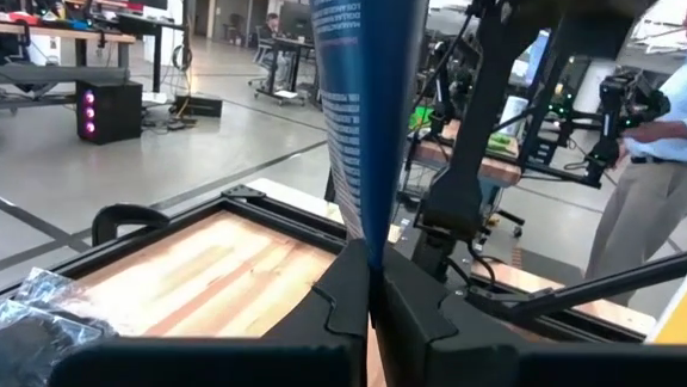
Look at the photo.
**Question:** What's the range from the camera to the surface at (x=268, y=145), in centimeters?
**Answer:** 438.7 cm

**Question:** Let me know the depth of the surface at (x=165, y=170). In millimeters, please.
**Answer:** 3204 mm

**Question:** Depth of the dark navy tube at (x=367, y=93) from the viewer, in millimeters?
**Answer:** 88 mm

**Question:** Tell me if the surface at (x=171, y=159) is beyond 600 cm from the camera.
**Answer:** no

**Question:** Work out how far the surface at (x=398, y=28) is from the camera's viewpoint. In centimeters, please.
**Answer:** 8.4 cm

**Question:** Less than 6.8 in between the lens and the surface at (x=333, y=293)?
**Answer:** yes

